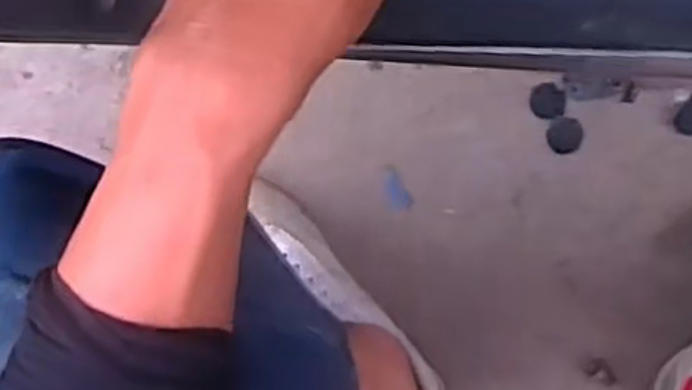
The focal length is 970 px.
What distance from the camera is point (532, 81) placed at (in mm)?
813

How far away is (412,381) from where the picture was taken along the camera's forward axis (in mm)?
733

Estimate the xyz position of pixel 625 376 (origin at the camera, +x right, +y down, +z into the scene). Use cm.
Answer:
(23.3, 15.1, 81.8)

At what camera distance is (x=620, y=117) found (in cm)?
80.2

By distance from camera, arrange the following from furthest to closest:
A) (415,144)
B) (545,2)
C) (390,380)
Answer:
(415,144) → (390,380) → (545,2)

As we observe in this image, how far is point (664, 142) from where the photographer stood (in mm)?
803

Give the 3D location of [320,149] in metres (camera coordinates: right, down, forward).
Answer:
(-0.022, -0.038, 0.816)

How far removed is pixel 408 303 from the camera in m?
0.826

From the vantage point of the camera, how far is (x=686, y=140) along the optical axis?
0.801 meters

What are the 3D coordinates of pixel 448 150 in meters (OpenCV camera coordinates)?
(0.084, -0.036, 0.798)

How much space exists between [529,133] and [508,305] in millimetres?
145

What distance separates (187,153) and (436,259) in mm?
512

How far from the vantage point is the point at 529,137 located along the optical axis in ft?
2.643

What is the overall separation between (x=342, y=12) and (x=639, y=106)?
1.705 feet

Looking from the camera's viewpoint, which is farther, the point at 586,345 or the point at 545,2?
the point at 586,345

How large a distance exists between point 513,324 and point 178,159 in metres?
0.542

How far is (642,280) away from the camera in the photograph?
0.811 metres

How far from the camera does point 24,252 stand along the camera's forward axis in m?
0.381

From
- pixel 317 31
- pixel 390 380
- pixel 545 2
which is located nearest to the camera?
pixel 317 31

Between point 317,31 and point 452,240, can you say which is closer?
point 317,31

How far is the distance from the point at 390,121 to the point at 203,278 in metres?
0.473

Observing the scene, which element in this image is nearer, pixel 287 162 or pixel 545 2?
pixel 545 2
